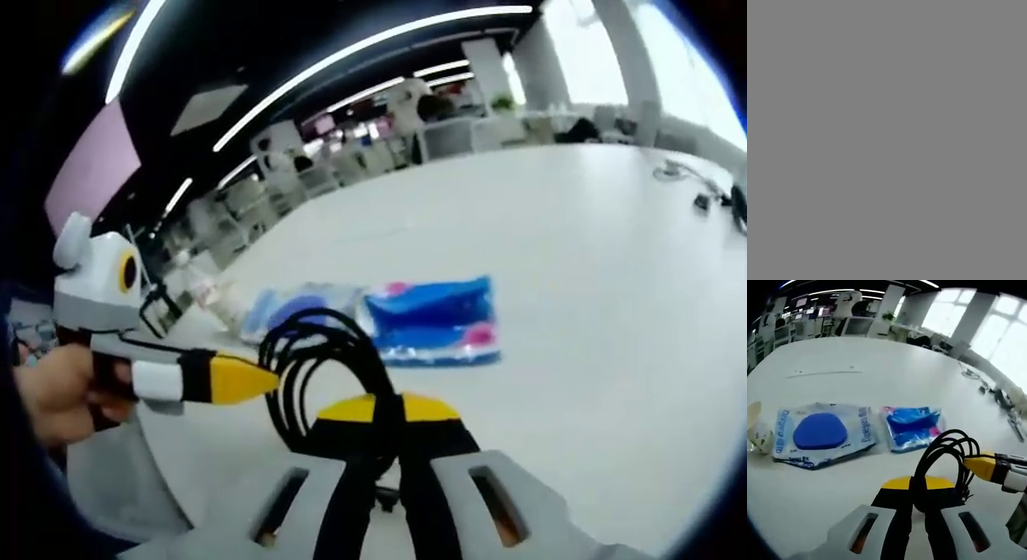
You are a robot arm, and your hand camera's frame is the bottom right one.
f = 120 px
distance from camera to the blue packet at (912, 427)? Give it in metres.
About 0.247m from the camera.
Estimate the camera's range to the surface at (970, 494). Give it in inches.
It's about 6.7in away.
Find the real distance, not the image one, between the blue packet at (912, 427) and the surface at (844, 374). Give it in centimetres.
Straight line: 27.5cm.
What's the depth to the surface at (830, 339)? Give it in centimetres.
The depth is 64.2cm.
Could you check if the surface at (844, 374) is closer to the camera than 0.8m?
yes
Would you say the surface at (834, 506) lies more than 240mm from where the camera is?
no
